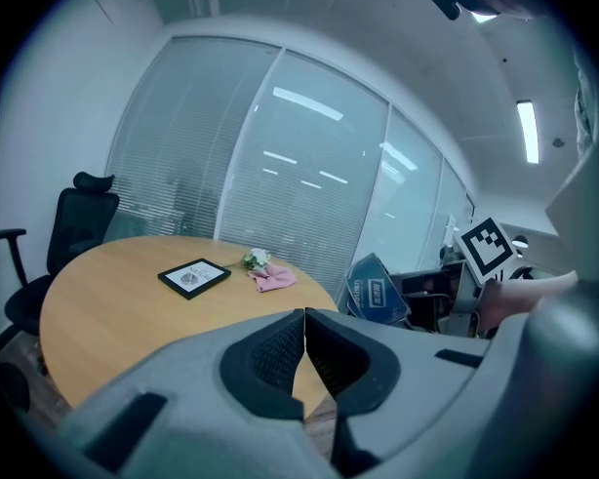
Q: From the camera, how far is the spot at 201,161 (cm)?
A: I'd estimate 77.7 cm.
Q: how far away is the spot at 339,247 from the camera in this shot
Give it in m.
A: It's about 1.154 m away.
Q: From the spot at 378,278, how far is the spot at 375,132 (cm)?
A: The distance is about 140.4 cm.
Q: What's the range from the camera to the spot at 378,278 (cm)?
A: I'd estimate 14.5 cm.
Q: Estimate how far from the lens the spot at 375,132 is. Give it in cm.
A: The spot at 375,132 sits about 100.7 cm away.
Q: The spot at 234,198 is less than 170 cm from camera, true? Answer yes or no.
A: Yes
